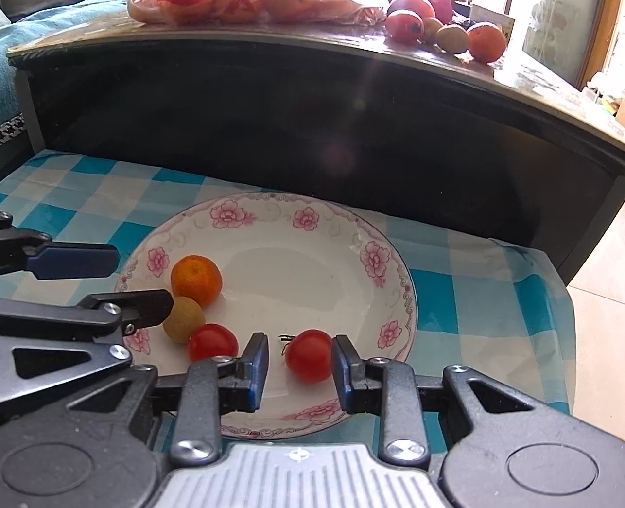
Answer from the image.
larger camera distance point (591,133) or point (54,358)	Point (591,133)
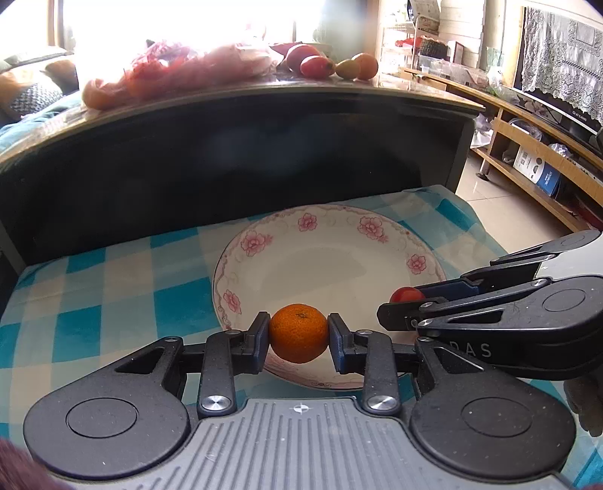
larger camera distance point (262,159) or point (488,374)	Point (262,159)
